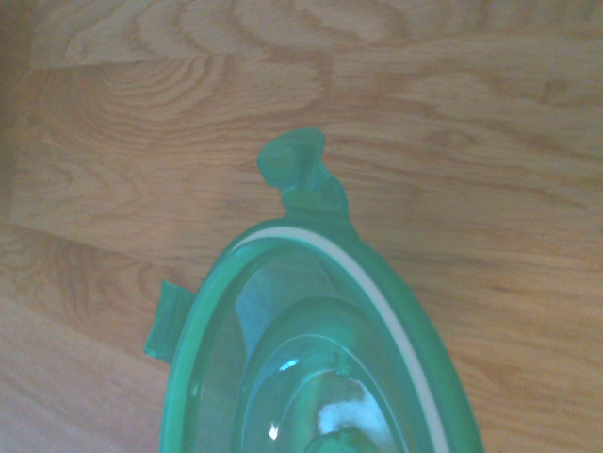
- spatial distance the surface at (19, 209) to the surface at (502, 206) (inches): 12.0
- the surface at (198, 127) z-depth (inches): 10.3
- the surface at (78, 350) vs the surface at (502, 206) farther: surface at (78, 350)
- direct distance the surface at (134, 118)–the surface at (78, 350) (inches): 5.1
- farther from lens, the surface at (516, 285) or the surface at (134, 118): surface at (134, 118)
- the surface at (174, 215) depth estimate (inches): 10.6
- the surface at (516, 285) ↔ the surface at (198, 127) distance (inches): 6.1
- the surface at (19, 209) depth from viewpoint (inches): 14.3
